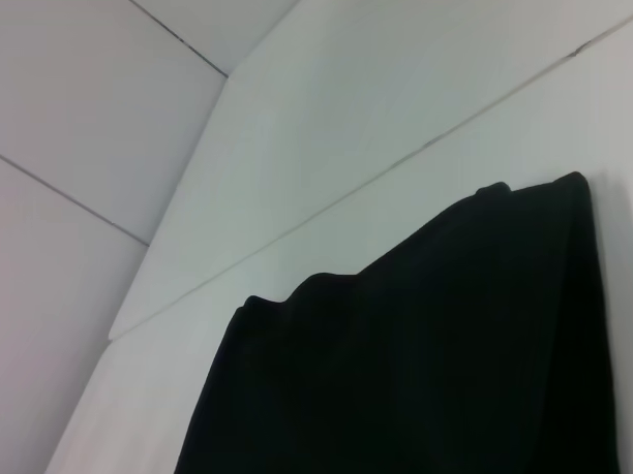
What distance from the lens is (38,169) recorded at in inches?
35.13

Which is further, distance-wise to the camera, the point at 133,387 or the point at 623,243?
the point at 133,387

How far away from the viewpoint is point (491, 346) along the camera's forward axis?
27.6cm

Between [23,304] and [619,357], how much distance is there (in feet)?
2.563

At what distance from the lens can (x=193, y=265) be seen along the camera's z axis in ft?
2.362

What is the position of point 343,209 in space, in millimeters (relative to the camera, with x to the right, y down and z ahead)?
(21, -22, 489)

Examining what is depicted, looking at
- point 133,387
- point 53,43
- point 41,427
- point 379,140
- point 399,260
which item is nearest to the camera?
point 399,260

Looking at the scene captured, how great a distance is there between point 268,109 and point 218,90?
0.342 metres

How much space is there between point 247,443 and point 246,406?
0.029 meters

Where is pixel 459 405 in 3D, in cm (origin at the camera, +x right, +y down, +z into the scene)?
(6.2, 7.3, 27.1)

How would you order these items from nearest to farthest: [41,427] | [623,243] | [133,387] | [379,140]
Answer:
[623,243]
[379,140]
[133,387]
[41,427]

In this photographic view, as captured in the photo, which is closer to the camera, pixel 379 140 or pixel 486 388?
pixel 486 388

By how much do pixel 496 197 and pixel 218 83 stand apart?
0.889 metres

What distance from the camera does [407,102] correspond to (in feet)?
1.656

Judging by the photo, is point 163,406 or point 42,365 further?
point 42,365

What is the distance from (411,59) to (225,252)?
26.9 cm

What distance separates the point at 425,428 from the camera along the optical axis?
279 mm

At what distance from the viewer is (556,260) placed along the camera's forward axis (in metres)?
0.274

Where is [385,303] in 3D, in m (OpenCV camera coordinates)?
(0.039, 0.038, 0.356)

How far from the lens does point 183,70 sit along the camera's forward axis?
1.096 metres

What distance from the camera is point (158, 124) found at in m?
1.037

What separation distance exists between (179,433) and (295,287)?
15.2 centimetres

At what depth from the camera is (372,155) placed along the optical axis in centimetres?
50.1
